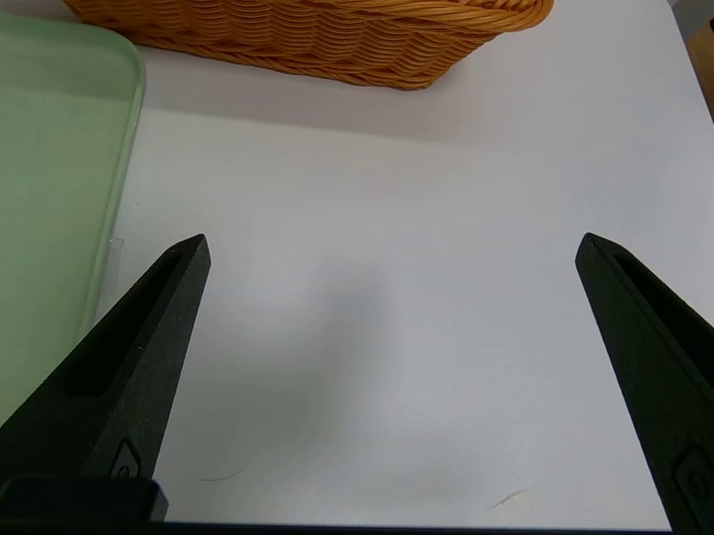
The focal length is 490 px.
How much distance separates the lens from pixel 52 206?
24.3 cm

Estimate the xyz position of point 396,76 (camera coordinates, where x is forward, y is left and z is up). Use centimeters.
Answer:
(30.9, -2.5, 12.2)

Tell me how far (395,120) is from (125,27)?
170 mm

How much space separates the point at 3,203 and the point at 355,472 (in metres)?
0.22

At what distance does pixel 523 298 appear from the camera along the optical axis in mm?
277

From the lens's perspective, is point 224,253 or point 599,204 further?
point 599,204

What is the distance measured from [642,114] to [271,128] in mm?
278

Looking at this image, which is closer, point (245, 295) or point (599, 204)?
point (245, 295)

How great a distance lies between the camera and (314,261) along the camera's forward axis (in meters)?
0.26

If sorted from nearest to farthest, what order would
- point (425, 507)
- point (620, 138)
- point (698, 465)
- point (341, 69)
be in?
point (698, 465), point (425, 507), point (341, 69), point (620, 138)

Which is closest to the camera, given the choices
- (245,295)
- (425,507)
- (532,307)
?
(425,507)

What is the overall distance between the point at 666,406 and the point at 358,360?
16.5cm

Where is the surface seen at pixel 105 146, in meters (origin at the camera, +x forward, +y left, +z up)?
(0.263, 0.138, 0.066)

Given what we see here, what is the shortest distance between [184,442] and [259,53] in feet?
0.74

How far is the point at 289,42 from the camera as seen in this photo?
28.3 centimetres

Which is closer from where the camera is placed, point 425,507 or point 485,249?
point 425,507

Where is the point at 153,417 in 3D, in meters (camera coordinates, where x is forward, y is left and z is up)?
(0.089, 0.038, -0.028)

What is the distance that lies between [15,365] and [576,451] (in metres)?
0.27

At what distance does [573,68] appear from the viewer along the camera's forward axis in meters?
0.37

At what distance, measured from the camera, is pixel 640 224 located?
319 millimetres

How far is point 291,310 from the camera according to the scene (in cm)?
24.6

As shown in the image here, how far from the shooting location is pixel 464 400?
24.3cm

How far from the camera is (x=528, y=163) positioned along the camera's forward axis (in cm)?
32.3
